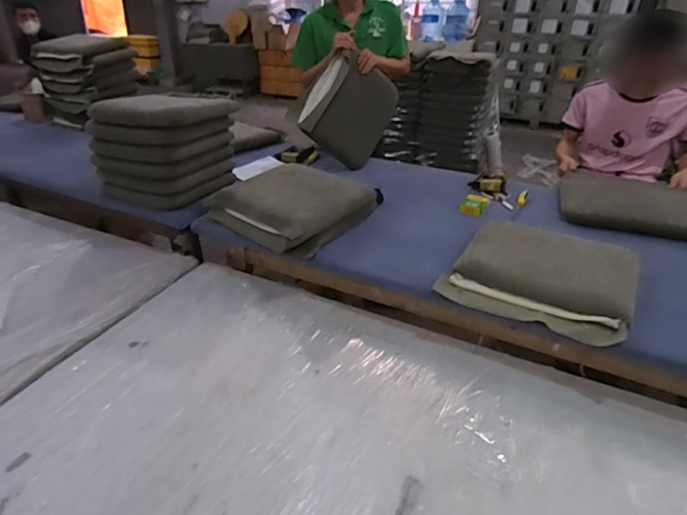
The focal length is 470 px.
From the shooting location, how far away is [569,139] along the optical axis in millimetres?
2299

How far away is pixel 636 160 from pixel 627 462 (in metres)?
1.512

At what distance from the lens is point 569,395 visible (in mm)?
1211

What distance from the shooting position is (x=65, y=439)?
3.369ft

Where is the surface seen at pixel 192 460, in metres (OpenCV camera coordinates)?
(-0.322, 0.427, 0.992)

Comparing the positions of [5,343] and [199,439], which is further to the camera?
[5,343]

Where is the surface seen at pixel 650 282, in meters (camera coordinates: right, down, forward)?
(0.928, 0.073, 1.529)

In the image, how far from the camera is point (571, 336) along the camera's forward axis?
1208mm

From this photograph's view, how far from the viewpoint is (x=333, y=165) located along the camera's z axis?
2.259 m

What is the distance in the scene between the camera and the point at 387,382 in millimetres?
1225

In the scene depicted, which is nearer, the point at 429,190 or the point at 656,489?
the point at 656,489

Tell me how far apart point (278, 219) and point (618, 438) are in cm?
101.7

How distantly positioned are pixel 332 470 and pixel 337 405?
0.175m

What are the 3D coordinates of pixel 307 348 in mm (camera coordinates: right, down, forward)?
(-104, 252, 1319)

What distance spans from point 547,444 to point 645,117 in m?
1.617

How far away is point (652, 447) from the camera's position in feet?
3.607

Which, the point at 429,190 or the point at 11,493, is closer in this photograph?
the point at 11,493

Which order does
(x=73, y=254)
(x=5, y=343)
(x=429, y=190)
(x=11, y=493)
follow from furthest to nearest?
1. (x=429, y=190)
2. (x=73, y=254)
3. (x=5, y=343)
4. (x=11, y=493)

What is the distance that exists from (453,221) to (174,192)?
1.104 meters

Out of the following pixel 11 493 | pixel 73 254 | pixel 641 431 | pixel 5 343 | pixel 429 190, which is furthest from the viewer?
pixel 429 190

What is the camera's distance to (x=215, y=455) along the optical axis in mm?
1007

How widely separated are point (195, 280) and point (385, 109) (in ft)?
3.763

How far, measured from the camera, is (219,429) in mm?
1061
